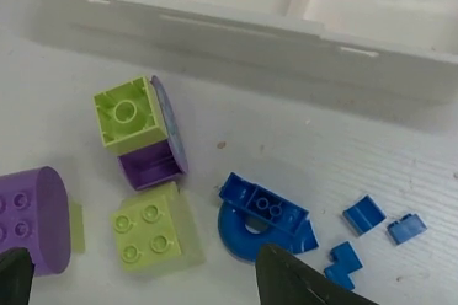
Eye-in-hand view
Input: Does the TCP fall short of the lime brick near 131,122 after 17 cm along its heading? Answer yes or no.
Output: No.
Input: I need the distance from the fingertips to the purple lego near 27,201. Use a full sentence.
Output: The gap from the gripper tips to the purple lego near 27,201 is around 13.3 cm.
Input: Relative to my fingertips, how far to the side is the lime brick near 131,122? Use a full sentence.
Output: Seen from the wrist camera, the lime brick near 131,122 is offset from the fingertips by 0.9 cm to the left.
